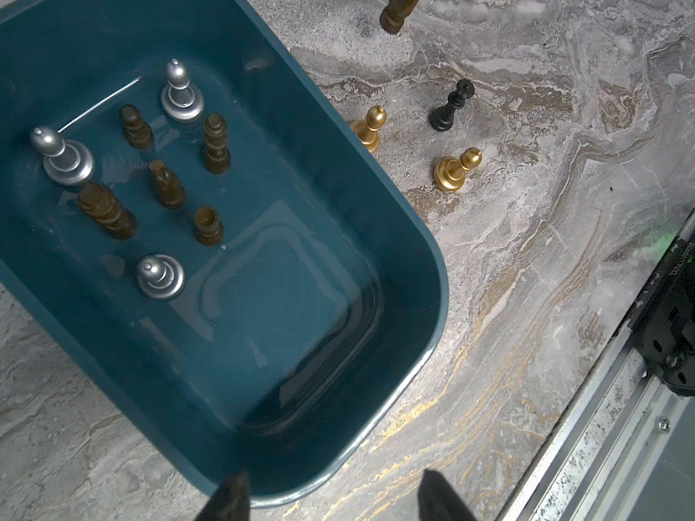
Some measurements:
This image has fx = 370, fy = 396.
- How wide must the gripper open to fit around the silver pawn at (67, 157)? I need it in centimeters. Answer in JSON.
- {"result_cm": 2.2}
- How far away from the viewer does the silver pawn at (67, 157) sit? I need it in centimeters. Answer in JSON.
- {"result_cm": 20.1}
